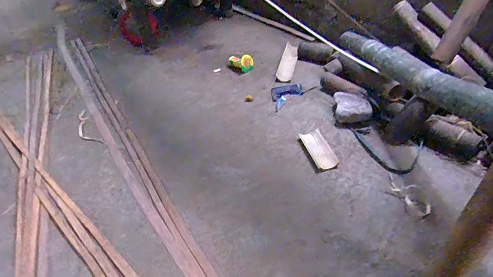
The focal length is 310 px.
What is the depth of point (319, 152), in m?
0.962
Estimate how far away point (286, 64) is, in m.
1.335
